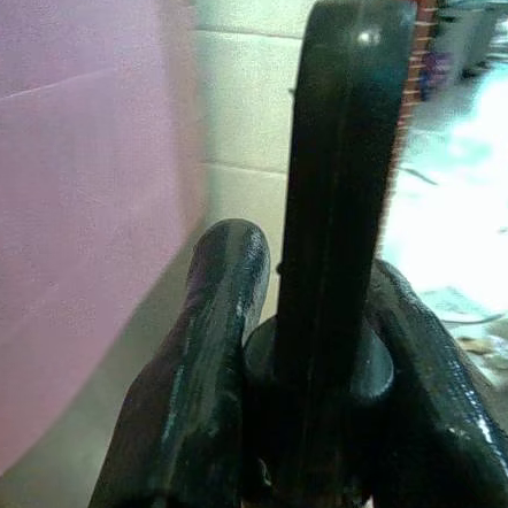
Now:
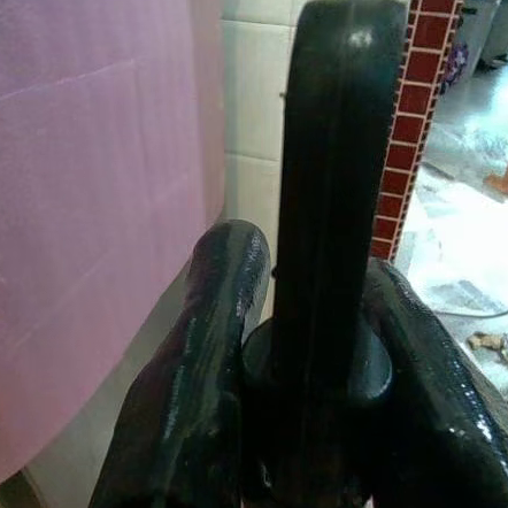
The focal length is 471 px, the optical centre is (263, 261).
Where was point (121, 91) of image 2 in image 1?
[86, 102]
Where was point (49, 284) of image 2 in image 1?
[12, 300]
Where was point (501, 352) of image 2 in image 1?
[487, 356]
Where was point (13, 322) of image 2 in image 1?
out of view
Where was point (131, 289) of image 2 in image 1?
[103, 302]
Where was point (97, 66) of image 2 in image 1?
[59, 77]
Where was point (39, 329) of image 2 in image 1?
[2, 346]
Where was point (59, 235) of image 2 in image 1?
[21, 249]
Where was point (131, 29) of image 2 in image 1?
[96, 40]
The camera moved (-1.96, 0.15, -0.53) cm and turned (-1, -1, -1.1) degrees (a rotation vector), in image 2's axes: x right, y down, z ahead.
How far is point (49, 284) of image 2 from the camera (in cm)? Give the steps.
Match in image 1: (12, 300)
Lens distortion: small
With the camera's turn undone = (12, 300) rotated by (1, 1, 1.1) degrees = (22, 287)
Shift in x = 22 - 49 = -27 px
Pixels from centre = 22 - 263 = -241 px
Depth = (focal length * move right - pixels from centre * move ahead) / shift = (471 * (-1.96) - (-241) * (-0.53)) / (-27) = (-923.16 - 127.73) / (-27) = -1050.89 / (-27) = 38.9 cm
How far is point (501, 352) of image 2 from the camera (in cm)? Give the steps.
Match in image 1: (487, 356)
Lens distortion: small
With the camera's turn undone = (487, 356) rotated by (1, 1, 1.1) degrees = (495, 353)
Shift in x = 495 - 501 = -6 px, too small to triangulate
Estimated depth ≈ 119.1 cm
